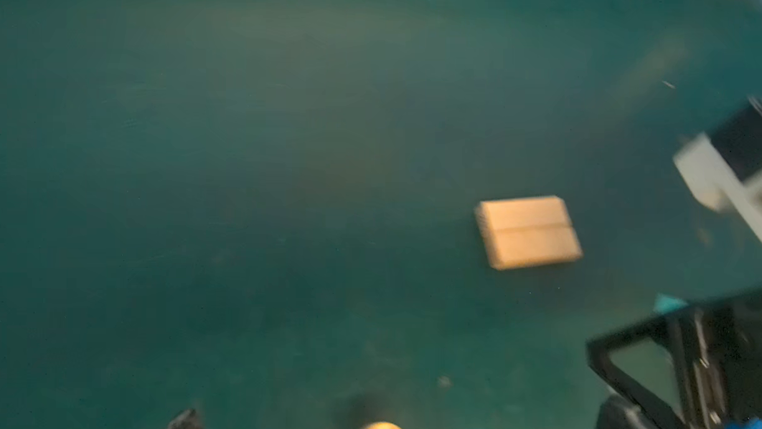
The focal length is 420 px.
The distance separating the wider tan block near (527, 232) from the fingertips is 27.1 centimetres.
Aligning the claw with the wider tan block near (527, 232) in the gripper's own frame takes 11.0 centimetres to the right and 10.5 centimetres down.
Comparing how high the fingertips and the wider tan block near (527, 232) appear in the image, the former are lower.
